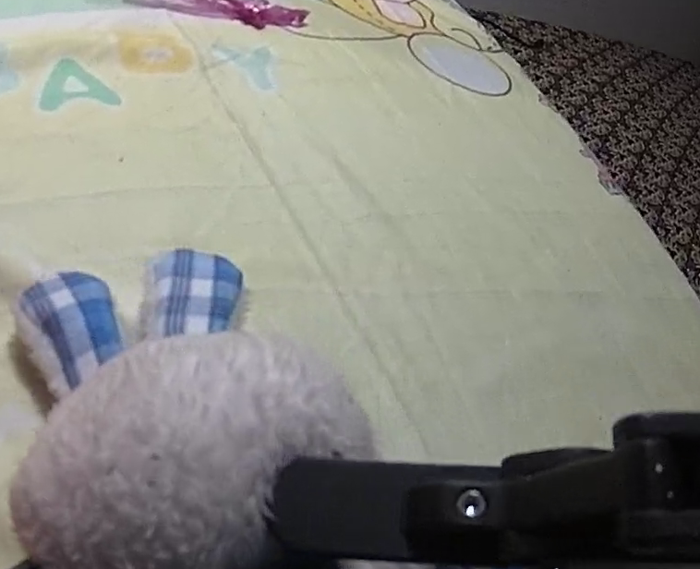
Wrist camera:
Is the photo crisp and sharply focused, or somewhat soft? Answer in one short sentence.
The photo is somewhat soft, with little fine detail.
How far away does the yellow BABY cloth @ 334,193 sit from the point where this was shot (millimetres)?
281 millimeters
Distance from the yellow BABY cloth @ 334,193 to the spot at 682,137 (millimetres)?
709 millimeters
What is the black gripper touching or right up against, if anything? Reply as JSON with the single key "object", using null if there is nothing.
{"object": "fuzzy plush toy with blue checked ears"}
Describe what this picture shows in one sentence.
A black gripper reaches in beside a fuzzy, pale plush toy with blue checked ears, which lies on a pale yellow cloth printed with letters and cartoon figures, with a dark patterned surface beyond.
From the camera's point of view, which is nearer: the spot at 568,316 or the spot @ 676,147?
the spot at 568,316
